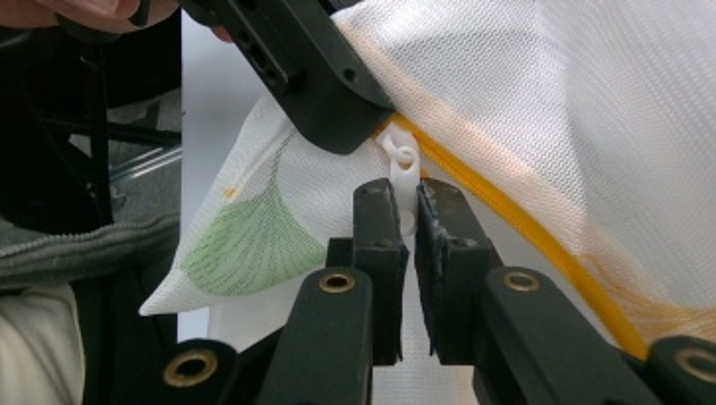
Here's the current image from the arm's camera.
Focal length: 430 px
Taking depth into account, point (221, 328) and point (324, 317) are 12 cm apart.
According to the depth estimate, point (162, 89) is 122 cm from the camera.
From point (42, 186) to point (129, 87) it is 102 cm.
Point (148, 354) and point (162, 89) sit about 111 cm from each other.
